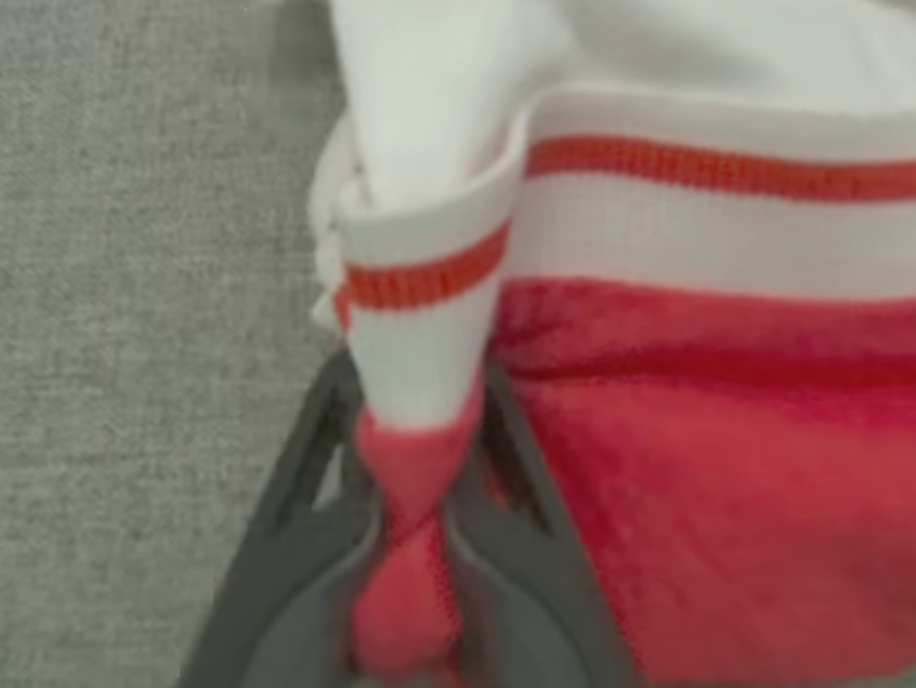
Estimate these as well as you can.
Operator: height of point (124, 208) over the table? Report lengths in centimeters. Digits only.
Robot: 0.0
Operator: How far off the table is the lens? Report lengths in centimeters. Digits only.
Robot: 10.9
